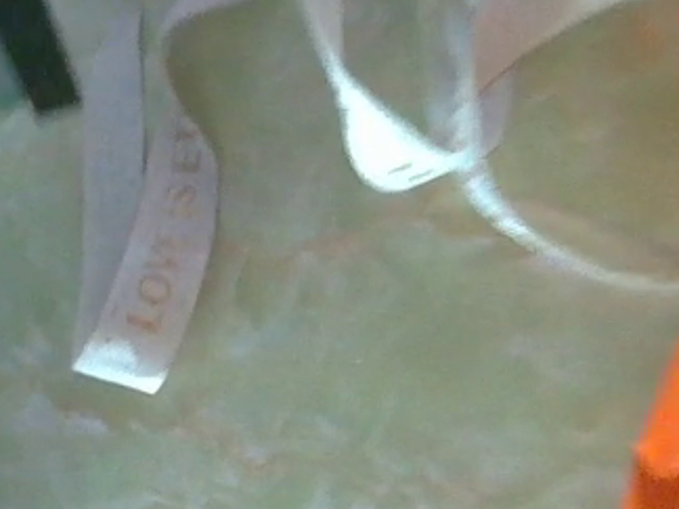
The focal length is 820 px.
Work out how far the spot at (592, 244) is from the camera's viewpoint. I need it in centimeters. 20 cm
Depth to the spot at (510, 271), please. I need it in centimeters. 21 cm
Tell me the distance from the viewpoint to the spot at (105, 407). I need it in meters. 0.26 m
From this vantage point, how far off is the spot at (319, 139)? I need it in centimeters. 24 cm
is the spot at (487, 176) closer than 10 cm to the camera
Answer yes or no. no
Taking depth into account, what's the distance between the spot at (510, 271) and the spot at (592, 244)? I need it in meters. 0.02 m
